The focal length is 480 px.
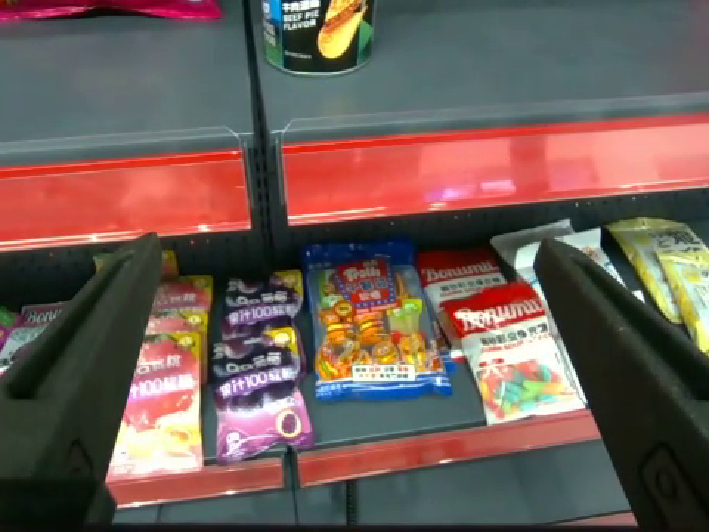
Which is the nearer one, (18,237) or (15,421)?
(15,421)

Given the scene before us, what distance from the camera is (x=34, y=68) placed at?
27.8 cm

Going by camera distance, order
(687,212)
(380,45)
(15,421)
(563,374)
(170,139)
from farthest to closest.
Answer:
(687,212)
(563,374)
(380,45)
(170,139)
(15,421)

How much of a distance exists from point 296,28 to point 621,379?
9.37 inches

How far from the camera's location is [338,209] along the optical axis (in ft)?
0.790

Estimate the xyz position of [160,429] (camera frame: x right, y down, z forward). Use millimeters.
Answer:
(-220, 186, 529)

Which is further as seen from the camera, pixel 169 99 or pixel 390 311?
pixel 390 311

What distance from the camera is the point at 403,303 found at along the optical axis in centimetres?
64.5

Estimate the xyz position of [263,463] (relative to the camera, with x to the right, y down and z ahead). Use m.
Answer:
(-0.101, 0.222, 0.531)

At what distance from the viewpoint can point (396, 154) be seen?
0.768 feet

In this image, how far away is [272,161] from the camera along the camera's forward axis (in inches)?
9.21

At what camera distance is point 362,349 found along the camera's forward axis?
59.4cm

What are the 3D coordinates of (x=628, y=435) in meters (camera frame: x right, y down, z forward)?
(0.051, 0.031, 0.093)

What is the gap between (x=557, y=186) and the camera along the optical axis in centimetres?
26.0

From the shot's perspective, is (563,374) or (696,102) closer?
(696,102)

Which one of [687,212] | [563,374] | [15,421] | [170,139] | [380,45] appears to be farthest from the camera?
[687,212]

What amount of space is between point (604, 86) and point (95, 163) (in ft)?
0.860

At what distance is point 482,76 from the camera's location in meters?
0.272

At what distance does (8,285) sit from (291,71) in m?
0.598

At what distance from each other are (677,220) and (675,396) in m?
0.915

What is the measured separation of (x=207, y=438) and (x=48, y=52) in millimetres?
415

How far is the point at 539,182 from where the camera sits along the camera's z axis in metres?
0.257

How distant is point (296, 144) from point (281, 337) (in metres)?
0.421
